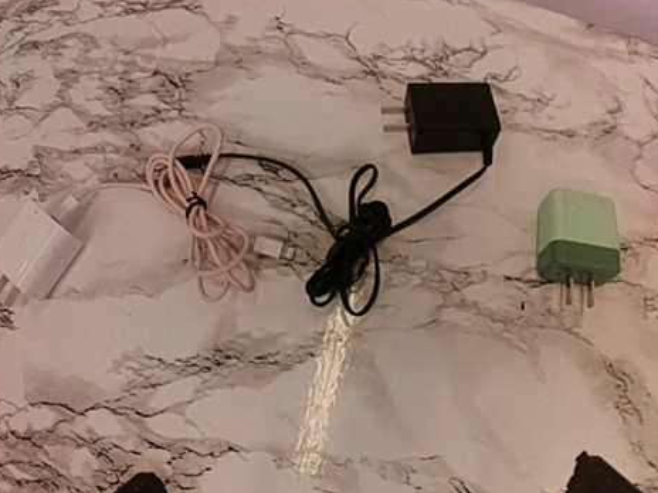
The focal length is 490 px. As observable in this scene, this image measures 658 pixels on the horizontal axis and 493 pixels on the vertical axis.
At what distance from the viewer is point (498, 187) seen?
0.875ft

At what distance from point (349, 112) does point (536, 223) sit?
12.7 centimetres

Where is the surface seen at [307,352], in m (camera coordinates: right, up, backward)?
(-0.011, -0.052, -0.237)

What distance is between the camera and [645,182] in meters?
0.267

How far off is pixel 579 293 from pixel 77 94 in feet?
1.137

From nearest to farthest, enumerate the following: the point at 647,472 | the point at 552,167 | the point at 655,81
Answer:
the point at 647,472 → the point at 552,167 → the point at 655,81

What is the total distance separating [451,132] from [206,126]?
145 mm

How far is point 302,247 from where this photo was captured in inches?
10.13

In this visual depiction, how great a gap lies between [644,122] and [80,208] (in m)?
0.374

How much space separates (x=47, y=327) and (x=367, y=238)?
0.186 metres

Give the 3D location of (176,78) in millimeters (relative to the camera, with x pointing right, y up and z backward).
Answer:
(-102, 111, -303)

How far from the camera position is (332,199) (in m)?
0.267

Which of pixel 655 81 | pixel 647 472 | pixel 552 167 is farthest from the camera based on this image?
pixel 655 81

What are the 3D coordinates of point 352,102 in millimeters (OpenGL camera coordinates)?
(14, 88, -290)

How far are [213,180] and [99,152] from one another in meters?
0.083

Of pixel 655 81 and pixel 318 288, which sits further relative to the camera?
pixel 655 81

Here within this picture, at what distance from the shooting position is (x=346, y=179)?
271mm

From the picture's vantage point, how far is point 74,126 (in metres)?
0.293

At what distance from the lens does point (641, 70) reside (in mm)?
301

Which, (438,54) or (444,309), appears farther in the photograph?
(438,54)

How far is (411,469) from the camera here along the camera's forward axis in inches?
8.46

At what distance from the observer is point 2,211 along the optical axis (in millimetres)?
273

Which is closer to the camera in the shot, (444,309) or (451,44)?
(444,309)
